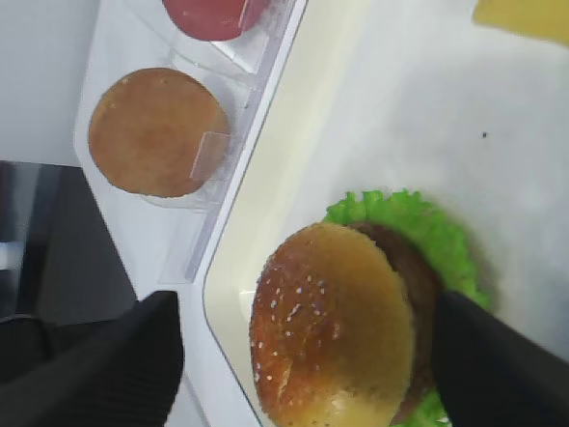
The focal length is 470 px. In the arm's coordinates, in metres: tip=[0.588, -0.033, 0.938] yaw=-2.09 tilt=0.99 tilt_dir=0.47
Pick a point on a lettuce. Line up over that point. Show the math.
Lettuce: at (406, 213)
Where the gripper would land: (526, 298)
Error right in the image ~ -0.043 m
Error up in the image ~ 0.037 m
Image right, in the arm's axes = (cos(yaw), sin(yaw)) = (cos(-2.09), sin(-2.09)) = (-0.496, -0.868)
Image up, in the arm's axes = (-sin(yaw), cos(yaw)) = (0.868, -0.496)
Move = error right * image right + error up * image up = -0.043 * (-0.496, -0.868) + 0.037 * (0.868, -0.496) = (0.053, 0.019) m
Goal = tip + move = (0.588, -0.033) + (0.053, 0.019) = (0.641, -0.014) m
Length of the move = sqrt(0.053**2 + 0.019**2) = 0.056 m
Already lined up (within 0.02 m)? 0.056 >= 0.02, so no
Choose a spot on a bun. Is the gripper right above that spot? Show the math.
Bun: at (333, 333)
Where the gripper would land: (526, 298)
Error right in the image ~ -0.035 m
Error up in the image ~ -0.012 m
Image right, in the arm's axes = (cos(yaw), sin(yaw)) = (cos(-2.09), sin(-2.09)) = (-0.496, -0.868)
Image up, in the arm's axes = (-sin(yaw), cos(yaw)) = (0.868, -0.496)
Move = error right * image right + error up * image up = -0.035 * (-0.496, -0.868) + (-0.012) * (0.868, -0.496) = (0.007, 0.036) m
Goal = tip + move = (0.588, -0.033) + (0.007, 0.036) = (0.595, 0.003) m
Length of the move = sqrt(0.007**2 + 0.036**2) = 0.037 m
Lined up (within 0.02 m)? 0.037 >= 0.02, so no
